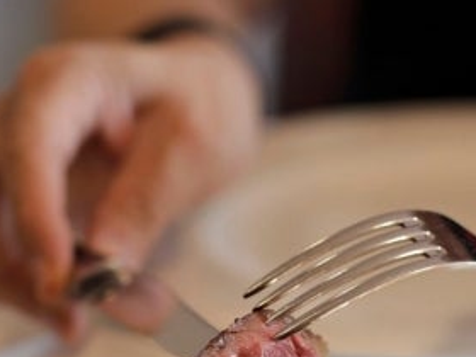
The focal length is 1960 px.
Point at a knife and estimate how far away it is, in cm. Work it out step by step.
Pixel: (140, 303)
Endpoints: (75, 264), (208, 342)
Span in the image = sqrt((208 - 75)^2 + (342 - 264)^2) = 154 px
Real span ≈ 5.4 cm
Distance from the camera = focal length * real span / span in the image = 1960 * 5.4 / 154 = 68.7 cm
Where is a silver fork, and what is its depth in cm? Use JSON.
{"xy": [378, 264], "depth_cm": 60.4}
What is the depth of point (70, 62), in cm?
79.4
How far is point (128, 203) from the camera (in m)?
0.785
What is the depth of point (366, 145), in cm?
92.2
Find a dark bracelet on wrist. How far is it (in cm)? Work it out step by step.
Pixel: (198, 29)
Endpoints: (148, 22), (264, 68)
Span in the image = sqrt((264 - 148)^2 + (68 - 22)^2) = 125 px
Real span ≈ 5.9 cm
Distance from the camera = focal length * real span / span in the image = 1960 * 5.9 / 125 = 92.5 cm
